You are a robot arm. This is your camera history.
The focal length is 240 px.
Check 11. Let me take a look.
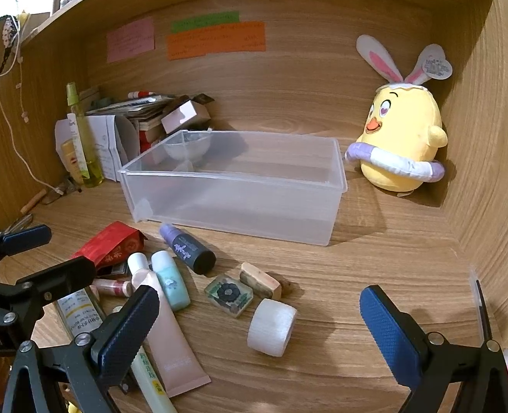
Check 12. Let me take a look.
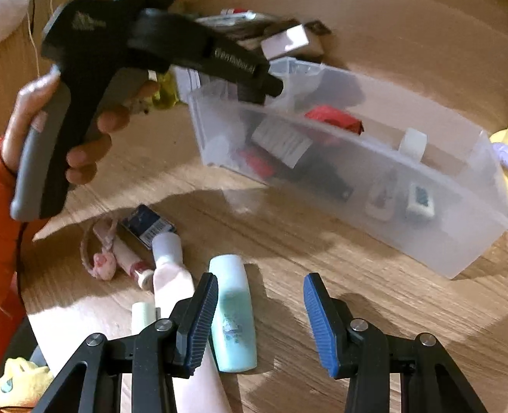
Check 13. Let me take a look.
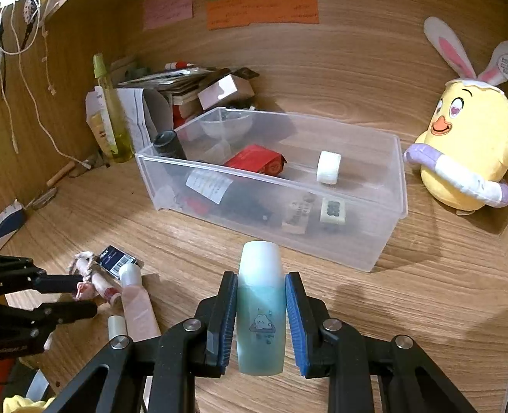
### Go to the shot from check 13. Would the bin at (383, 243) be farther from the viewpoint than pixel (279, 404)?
Yes.

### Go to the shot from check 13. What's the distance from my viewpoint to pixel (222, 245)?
The depth is 9.0 in.

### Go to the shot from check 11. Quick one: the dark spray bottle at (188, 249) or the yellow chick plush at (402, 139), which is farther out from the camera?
It's the yellow chick plush.

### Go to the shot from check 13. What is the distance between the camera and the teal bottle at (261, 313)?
About 4.0 in from the camera.

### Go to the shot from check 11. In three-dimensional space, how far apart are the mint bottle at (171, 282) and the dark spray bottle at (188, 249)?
Looks like 1.4 in.

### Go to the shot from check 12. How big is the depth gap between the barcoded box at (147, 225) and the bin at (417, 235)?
That's about 1.8 in.

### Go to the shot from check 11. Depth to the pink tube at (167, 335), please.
The pink tube at (167, 335) sits about 6.1 in away.

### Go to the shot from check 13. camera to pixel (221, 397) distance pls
It's 4.7 in away.

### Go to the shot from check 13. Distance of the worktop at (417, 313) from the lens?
Around 5.9 in.

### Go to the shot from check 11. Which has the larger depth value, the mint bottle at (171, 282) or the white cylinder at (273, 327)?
Probably the mint bottle.

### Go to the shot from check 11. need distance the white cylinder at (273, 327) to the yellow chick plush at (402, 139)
Straight line: 11.3 in.

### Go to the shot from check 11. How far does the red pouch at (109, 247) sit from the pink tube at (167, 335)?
About 4.7 in.

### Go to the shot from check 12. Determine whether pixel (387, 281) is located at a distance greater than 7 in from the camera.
No.

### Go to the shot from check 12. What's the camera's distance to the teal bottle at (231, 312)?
Somewhere near 4.8 in.

